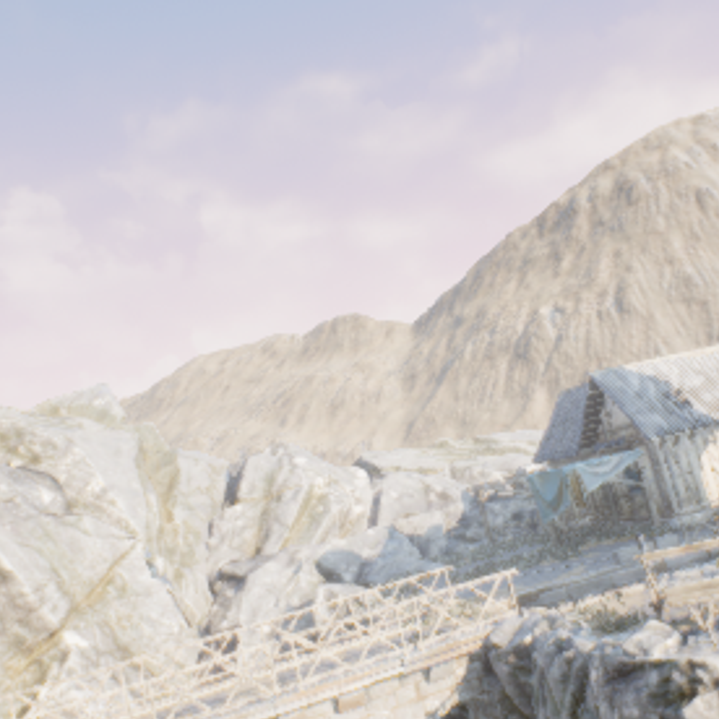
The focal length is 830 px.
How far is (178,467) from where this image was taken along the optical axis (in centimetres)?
4371

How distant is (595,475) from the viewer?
30185 mm

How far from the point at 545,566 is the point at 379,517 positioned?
543 inches

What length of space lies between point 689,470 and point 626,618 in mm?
15165

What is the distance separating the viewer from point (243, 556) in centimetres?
3920

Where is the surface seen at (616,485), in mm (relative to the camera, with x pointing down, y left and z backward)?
(5121, -10566, -33547)

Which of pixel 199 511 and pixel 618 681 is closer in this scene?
pixel 618 681

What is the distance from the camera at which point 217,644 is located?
3544 centimetres

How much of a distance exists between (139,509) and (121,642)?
6313 millimetres

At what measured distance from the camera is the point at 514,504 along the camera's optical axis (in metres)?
42.5

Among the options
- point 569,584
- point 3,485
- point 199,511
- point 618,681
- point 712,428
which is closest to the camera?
point 618,681

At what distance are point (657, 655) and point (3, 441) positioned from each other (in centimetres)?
3328

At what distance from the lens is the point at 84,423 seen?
41401 millimetres

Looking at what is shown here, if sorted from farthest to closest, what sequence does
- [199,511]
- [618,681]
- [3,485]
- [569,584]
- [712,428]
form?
[199,511], [3,485], [712,428], [569,584], [618,681]

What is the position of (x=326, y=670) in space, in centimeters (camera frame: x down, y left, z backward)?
(750, 69, -2061)

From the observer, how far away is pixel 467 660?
20157 millimetres

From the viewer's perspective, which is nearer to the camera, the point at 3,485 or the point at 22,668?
the point at 22,668

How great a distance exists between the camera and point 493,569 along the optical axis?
3177 centimetres

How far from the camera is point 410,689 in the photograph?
19663 mm

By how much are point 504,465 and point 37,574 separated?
2695 cm

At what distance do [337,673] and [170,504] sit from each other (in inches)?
910

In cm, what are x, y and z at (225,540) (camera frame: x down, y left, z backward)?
(843, 610, -4000)

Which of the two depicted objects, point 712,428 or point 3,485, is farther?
point 3,485
